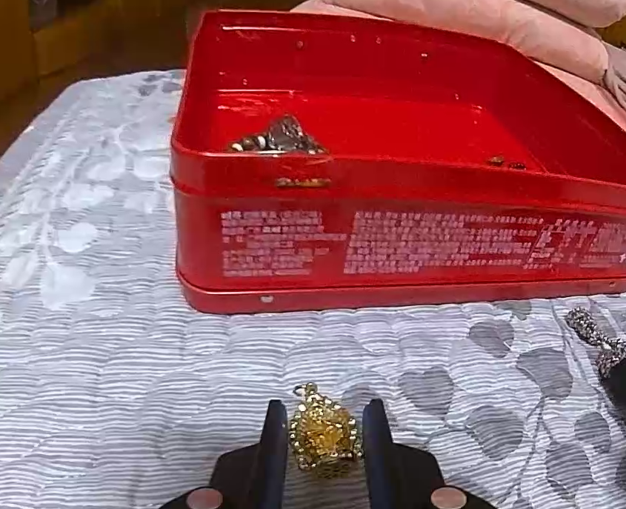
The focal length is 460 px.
the point at (303, 101) depth from viewpoint: 33.7 cm
the gold pendant @ (323, 436) depth from viewpoint: 11.8 cm
the point at (519, 273) distance from lens: 18.4 cm
measured depth of the grey leaf-patterned bedspread @ (66, 347): 15.0 cm
the open red tin box @ (399, 236) range from camera: 16.0 cm
